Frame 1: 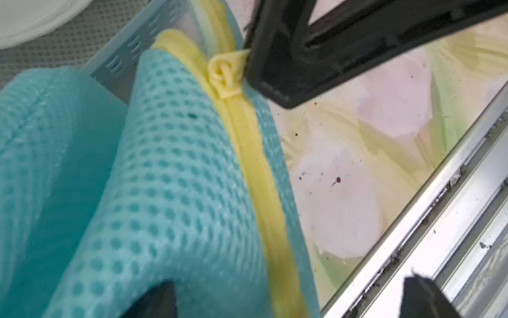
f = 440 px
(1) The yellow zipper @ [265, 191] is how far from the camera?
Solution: 11.3 centimetres
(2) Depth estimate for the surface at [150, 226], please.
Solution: 9.0 centimetres
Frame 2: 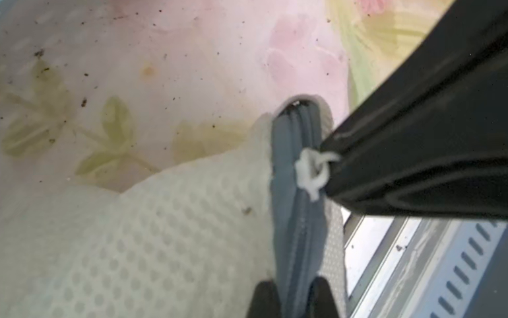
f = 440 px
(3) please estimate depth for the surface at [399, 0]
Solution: 28.0 centimetres
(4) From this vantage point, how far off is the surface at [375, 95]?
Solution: 8.8 centimetres
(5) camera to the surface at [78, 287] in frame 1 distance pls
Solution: 8.4 centimetres
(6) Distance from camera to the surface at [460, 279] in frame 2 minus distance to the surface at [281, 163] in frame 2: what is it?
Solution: 22.2 centimetres
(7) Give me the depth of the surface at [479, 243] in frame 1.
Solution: 32.1 centimetres
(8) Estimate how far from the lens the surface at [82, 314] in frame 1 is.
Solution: 8.2 centimetres
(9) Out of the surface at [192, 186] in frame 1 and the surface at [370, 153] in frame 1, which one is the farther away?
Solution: The surface at [370, 153] in frame 1
